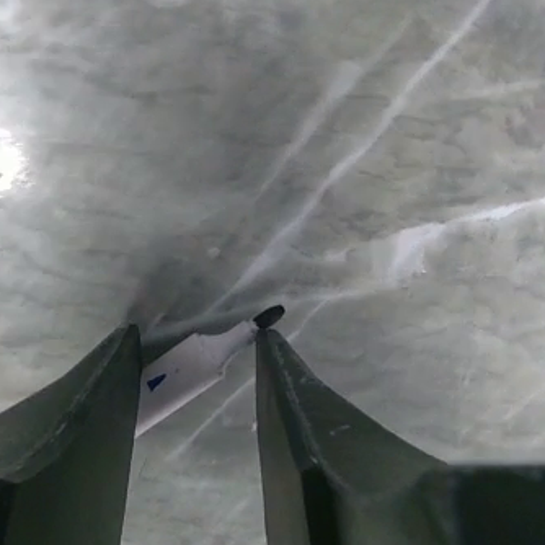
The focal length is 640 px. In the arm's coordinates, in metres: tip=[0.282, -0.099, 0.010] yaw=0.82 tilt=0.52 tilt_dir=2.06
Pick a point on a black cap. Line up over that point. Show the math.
Black cap: pixel (274, 314)
Where the gripper would land: (197, 341)
Error right in the picture ≈ 0.019 m
Error up in the picture ≈ 0.003 m
Picture right, in the arm's axes = (cos(yaw), sin(yaw)) = (cos(0.82), sin(0.82)) = (0.682, 0.731)
Picture up, in the arm's axes = (-sin(yaw), cos(yaw)) = (-0.731, 0.682)
Move = error right × picture right + error up × picture up = 0.019 × (0.682, 0.731) + 0.003 × (-0.731, 0.682) = (0.011, 0.016) m
Target = tip + move = (0.282, -0.099) + (0.011, 0.016) = (0.293, -0.083) m
Length of the move = √(0.011² + 0.016²) = 0.019 m
Lined up before moving (within 0.02 m)? 0.019 < 0.02, so yes
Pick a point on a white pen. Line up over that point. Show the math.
White pen: pixel (190, 367)
Where the gripper would land: (197, 341)
Error right in the picture ≈ -0.002 m
Error up in the picture ≈ -0.006 m
Picture right, in the arm's axes = (cos(yaw), sin(yaw)) = (cos(0.82), sin(0.82)) = (0.682, 0.731)
Picture up, in the arm's axes = (-sin(yaw), cos(yaw)) = (-0.731, 0.682)
Move = error right × picture right + error up × picture up = -0.002 × (0.682, 0.731) + (-0.006) × (-0.731, 0.682) = (0.003, -0.006) m
Target = tip + move = (0.282, -0.099) + (0.003, -0.006) = (0.285, -0.105) m
Length of the move = √(0.003² + (-0.006)²) = 0.007 m
Lined up before moving (within 0.02 m)? 0.007 < 0.02, so yes
